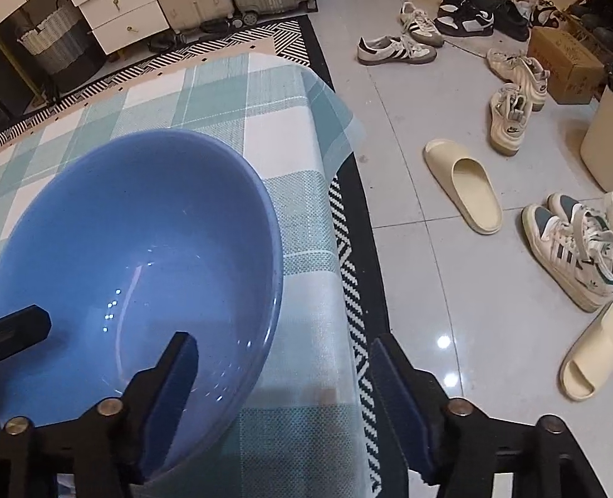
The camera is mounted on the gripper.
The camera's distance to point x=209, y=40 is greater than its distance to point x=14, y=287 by 48.7 inches.
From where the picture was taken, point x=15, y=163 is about 14.5 inches away.
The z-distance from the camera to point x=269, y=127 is 11.6 inches.
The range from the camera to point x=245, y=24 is 54.8 inches.
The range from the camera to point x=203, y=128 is 12.1 inches.
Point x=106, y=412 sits 2.7 inches from the camera.
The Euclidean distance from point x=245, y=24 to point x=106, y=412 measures 69.7 inches.
